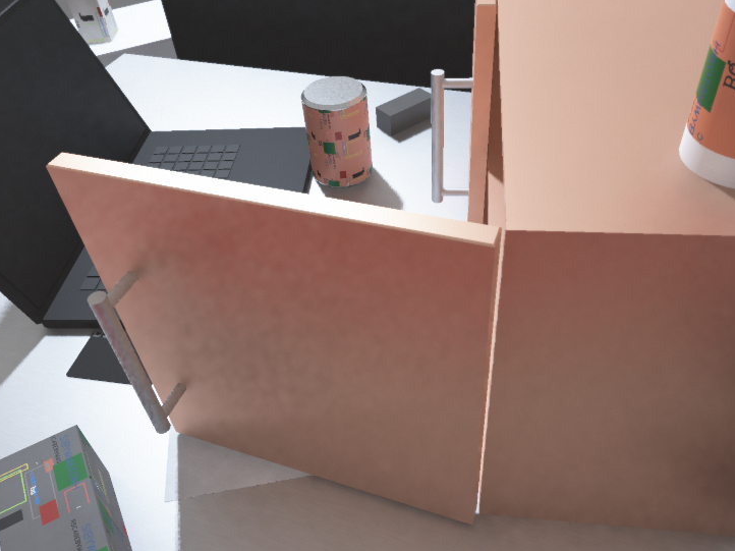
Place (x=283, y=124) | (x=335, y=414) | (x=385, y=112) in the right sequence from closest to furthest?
1. (x=335, y=414)
2. (x=385, y=112)
3. (x=283, y=124)

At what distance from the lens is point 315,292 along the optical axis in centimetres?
35.0

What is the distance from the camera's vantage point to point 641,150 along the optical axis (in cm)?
32.7

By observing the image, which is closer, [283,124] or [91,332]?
[91,332]

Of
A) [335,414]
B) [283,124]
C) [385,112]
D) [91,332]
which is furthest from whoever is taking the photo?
[283,124]

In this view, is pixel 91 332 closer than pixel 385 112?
Yes

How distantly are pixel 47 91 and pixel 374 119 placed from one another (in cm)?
40.0

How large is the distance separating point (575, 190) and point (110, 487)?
40.3 cm

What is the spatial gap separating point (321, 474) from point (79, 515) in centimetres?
16.9

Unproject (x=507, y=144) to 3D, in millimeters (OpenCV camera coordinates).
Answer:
(73, -69, 340)

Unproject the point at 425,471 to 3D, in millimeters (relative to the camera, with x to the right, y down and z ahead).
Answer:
(39, 131, 437)

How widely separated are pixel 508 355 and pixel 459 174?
0.462 meters

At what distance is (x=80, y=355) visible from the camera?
2.008 ft

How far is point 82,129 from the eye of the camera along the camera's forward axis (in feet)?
2.479

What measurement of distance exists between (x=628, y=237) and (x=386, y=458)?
9.32 inches

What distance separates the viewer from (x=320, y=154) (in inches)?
29.42

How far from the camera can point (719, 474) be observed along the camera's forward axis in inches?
15.74

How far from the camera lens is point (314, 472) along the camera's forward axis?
0.499 metres

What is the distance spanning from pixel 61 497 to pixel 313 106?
1.491ft

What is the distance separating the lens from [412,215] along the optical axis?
30.3cm

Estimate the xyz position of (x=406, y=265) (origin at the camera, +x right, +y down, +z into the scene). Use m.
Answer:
(0.019, -0.005, 0.311)

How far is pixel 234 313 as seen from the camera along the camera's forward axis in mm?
391
